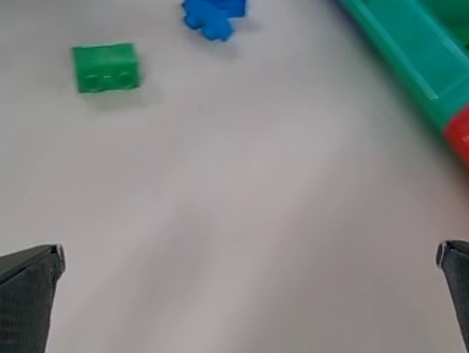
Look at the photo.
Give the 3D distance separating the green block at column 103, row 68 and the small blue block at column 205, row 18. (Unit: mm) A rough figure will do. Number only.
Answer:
78
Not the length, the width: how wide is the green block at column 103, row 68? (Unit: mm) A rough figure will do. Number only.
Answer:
30
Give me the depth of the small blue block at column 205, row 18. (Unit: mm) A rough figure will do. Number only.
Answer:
315
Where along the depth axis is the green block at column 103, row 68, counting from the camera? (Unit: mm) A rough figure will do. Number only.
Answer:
268
